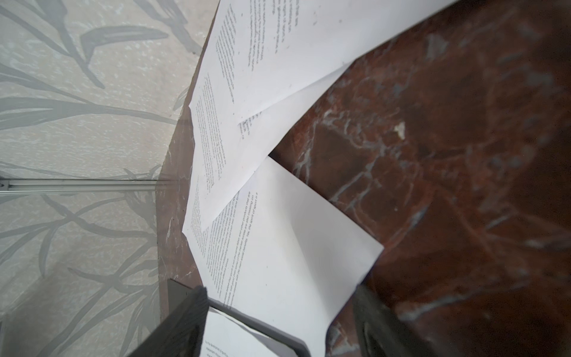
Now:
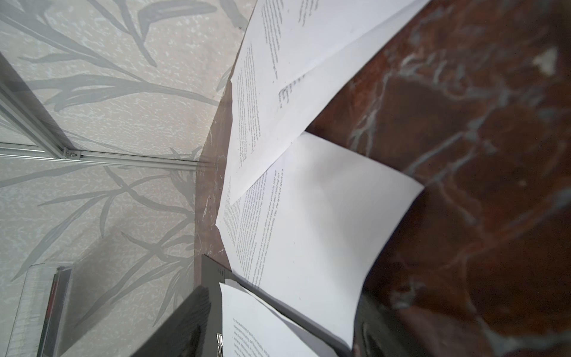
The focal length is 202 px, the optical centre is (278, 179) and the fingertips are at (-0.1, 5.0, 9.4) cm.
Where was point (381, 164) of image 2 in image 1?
[317, 192]
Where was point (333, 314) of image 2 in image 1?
[305, 323]
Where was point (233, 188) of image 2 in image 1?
[203, 214]
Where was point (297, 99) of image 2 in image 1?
[256, 133]
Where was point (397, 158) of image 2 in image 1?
[326, 188]
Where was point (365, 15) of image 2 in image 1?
[298, 71]
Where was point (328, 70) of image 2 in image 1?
[279, 112]
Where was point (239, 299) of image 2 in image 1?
[211, 320]
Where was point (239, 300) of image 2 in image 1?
[211, 321]
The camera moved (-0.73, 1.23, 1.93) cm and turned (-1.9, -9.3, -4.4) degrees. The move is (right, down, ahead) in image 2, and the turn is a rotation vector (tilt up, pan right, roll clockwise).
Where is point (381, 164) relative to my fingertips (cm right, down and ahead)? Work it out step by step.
Same point in image 1: (317, 192)
Lens distortion: small
Without the rotation = (317, 192) rotated by (1.9, 9.3, 4.4) degrees = (351, 190)
Parallax in x = 351 - 381 = -30 px
Pixels from centre = 351 - 278 = 73 px
Depth = (focal length * move right - pixels from centre * move ahead) / parallax = (202 * (-0.73) - 73 * 1.93) / (-30) = (-147.46 - 140.89) / (-30) = -288.35 / (-30) = 9.6 cm
Right of the camera = (x - centre x) * depth / focal length = (381 - 278) * 9.6 / 202 = 4.9 cm
Down from the camera = (y - centre y) * depth / focal length = (164 - 179) * 9.6 / 202 = -0.7 cm
From the fingertips = (right, down, depth) - fingertips = (4.9, -0.7, 9.6) - (-0.1, 5.0, 9.4) = (5.0, -5.7, 0.2) cm
Between the fingers? no
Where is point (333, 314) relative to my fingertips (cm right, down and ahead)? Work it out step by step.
Same point in image 1: (305, 323)
Lens distortion: small
Without the rotation = (305, 323) rotated by (1.9, 9.3, 4.4) degrees = (327, 320)
Parallax in x = 327 - 333 = -6 px, too small to triangulate
Depth by eye ≈ 11.4 cm
Right of the camera ≈ 3.2 cm
Down from the camera ≈ 7.1 cm
From the fingertips = (right, down, depth) - fingertips = (3.2, 7.1, 11.4) - (-0.1, 5.0, 9.4) = (3.3, 2.1, 2.0) cm
Between the fingers? no
